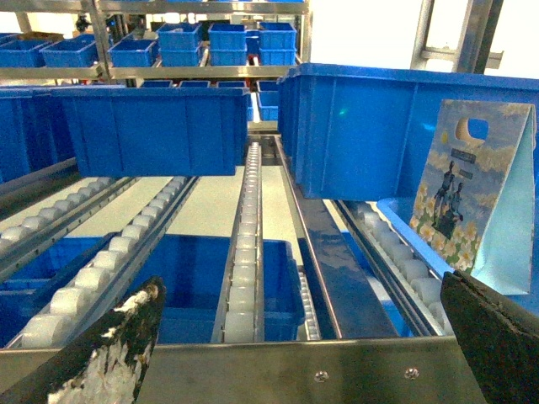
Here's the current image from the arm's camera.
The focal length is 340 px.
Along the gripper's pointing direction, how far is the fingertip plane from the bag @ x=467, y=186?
7.2 inches

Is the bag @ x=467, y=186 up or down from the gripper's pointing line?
Down

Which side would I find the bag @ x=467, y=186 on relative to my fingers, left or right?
Right

